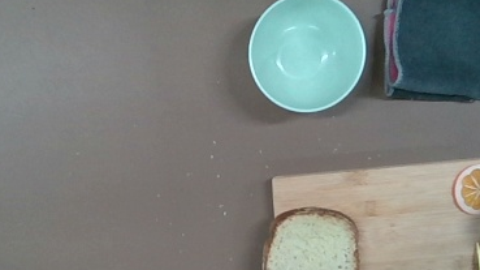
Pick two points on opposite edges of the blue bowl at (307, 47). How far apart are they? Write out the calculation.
Real size ≈ 11.9 cm
Edges: (249, 52), (364, 52)
Apparent size = 364 - 249 = 115 px
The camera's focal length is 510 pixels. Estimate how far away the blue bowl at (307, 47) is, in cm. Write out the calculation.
Distance = focal length × real size / apparent size = 510 × 11.9 / 115 = 52.8 cm
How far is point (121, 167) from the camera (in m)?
0.593
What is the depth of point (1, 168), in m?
0.597
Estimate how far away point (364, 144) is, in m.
0.582
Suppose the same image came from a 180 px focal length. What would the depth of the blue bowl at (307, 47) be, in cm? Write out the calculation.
Distance = focal length × real size / apparent size = 180 × 11.9 / 115 = 18.6 cm
